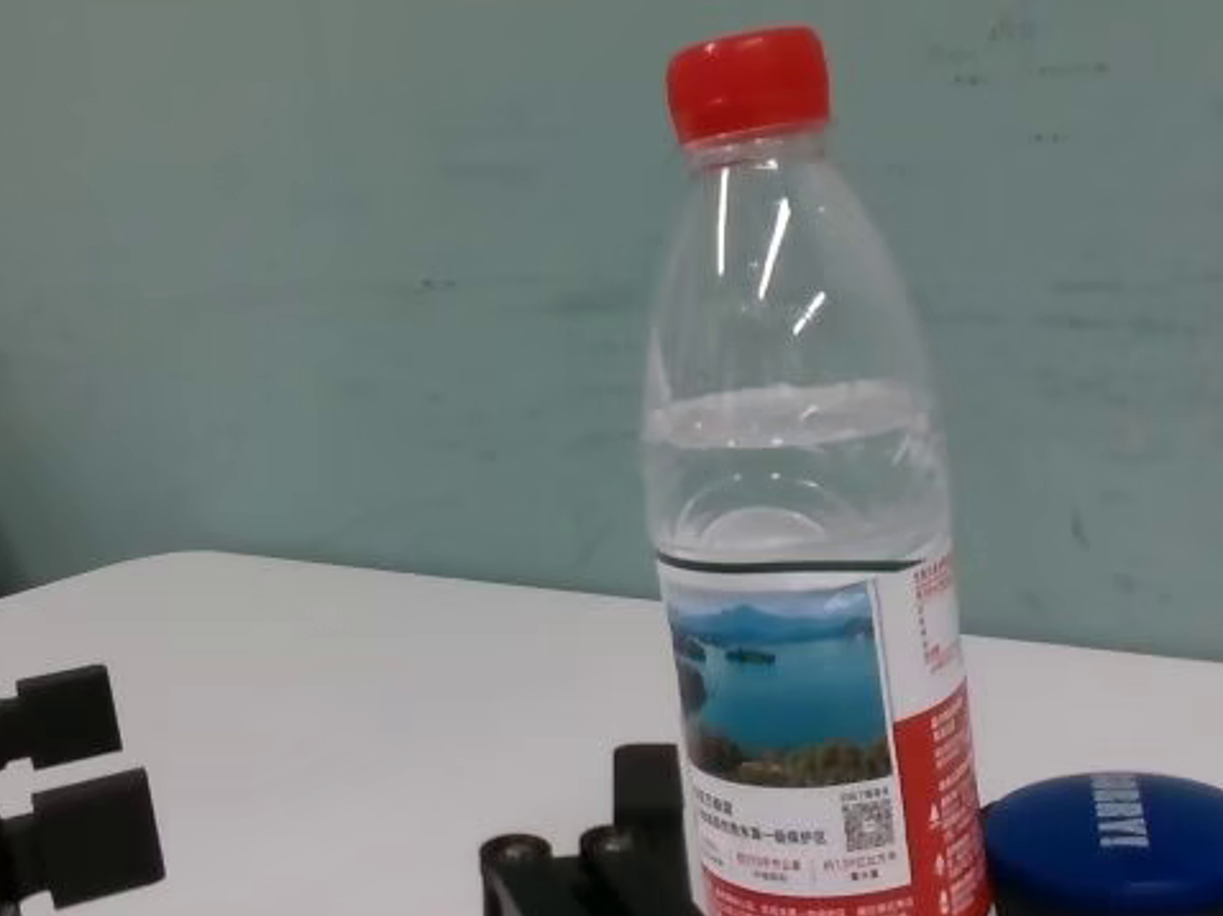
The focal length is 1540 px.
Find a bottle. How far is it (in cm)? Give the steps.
Position in the image: (791, 431)
Opposite edges: (648, 511), (945, 476)
Span in the image = √((945 - 648)² + (511 - 476)²) = 299 px
True span ≈ 6.0 cm
Depth = focal length × true span / span in the image = 1540 × 6.0 / 299 = 30.9 cm
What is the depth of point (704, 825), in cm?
33.2
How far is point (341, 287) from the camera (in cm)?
84.0
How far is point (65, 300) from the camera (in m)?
1.027
